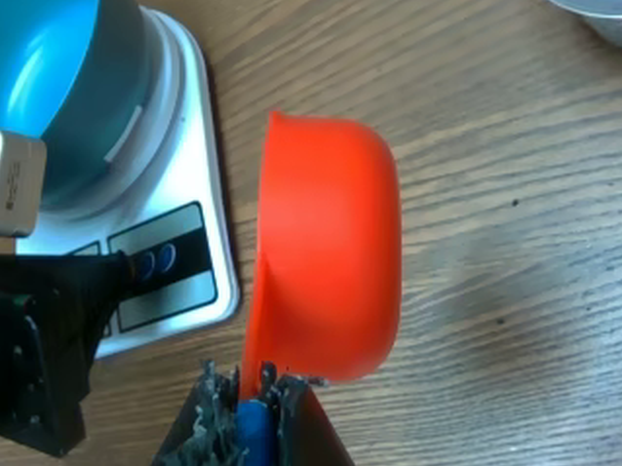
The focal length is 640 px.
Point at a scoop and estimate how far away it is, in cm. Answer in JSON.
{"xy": [322, 328], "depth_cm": 11.0}
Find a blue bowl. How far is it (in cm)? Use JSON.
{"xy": [32, 57], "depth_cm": 41.7}
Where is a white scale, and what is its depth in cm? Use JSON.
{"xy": [149, 211], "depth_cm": 35.7}
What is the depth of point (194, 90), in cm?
36.9
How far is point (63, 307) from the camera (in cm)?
25.4
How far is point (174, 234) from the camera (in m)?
0.344
